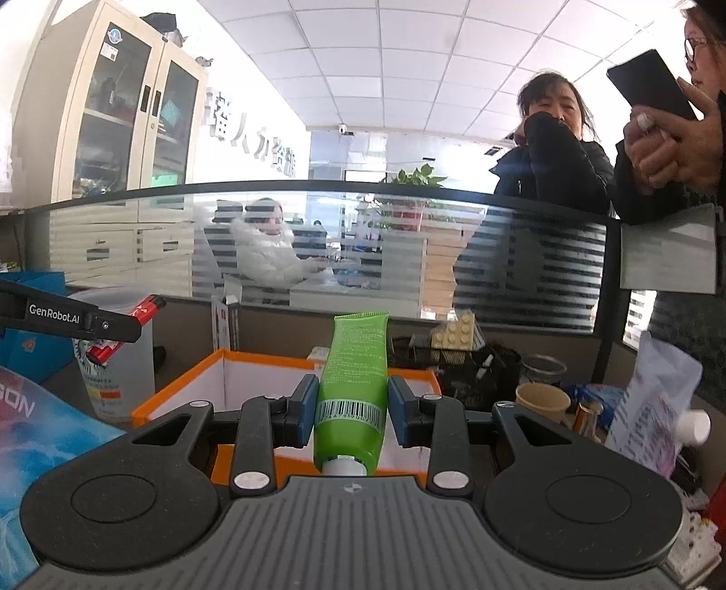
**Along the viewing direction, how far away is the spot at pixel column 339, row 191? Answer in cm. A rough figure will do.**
Somewhere near 54 centimeters.

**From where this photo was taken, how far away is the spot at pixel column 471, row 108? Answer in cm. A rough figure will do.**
It's 343 centimeters away.

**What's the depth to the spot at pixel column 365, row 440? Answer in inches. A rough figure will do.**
The spot at pixel column 365, row 440 sits about 4 inches away.

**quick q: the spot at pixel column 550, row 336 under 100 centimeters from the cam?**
Yes.

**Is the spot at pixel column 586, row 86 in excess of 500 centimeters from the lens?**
No.

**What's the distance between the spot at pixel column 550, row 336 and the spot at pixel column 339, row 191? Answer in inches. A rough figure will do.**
About 18 inches apart.

